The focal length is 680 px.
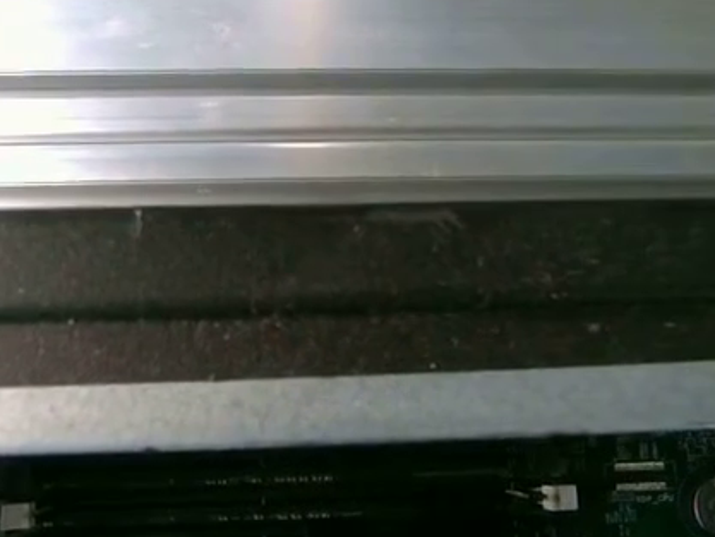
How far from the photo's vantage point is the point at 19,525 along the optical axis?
166mm

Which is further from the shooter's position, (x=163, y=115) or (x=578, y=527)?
(x=163, y=115)

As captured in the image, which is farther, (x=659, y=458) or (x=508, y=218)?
(x=659, y=458)

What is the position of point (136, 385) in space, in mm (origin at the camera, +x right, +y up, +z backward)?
(-17, -9, -50)

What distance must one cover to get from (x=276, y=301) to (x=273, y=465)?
0.494ft

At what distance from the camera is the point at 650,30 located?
0.847 ft

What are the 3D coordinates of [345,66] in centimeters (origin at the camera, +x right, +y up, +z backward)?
(-0.5, 7.1, -24.1)

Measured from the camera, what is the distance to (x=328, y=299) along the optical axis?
52mm

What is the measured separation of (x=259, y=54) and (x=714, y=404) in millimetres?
212

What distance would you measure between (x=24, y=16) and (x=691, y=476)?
10.42 inches

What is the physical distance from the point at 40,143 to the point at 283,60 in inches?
3.50

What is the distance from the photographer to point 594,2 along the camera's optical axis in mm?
258

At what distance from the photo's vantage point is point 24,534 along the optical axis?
17.0 cm

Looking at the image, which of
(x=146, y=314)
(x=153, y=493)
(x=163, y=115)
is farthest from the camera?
(x=163, y=115)

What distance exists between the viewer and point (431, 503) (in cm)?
19.4

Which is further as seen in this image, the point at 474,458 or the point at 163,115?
the point at 163,115

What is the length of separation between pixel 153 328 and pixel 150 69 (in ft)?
0.671

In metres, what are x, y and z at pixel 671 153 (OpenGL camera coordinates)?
(0.111, 0.041, -0.250)

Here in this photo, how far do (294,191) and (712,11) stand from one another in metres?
0.171

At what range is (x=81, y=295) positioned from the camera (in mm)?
50

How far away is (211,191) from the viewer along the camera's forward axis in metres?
0.228

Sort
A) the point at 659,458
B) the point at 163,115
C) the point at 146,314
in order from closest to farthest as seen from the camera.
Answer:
1. the point at 146,314
2. the point at 659,458
3. the point at 163,115

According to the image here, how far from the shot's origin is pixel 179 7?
0.782 feet
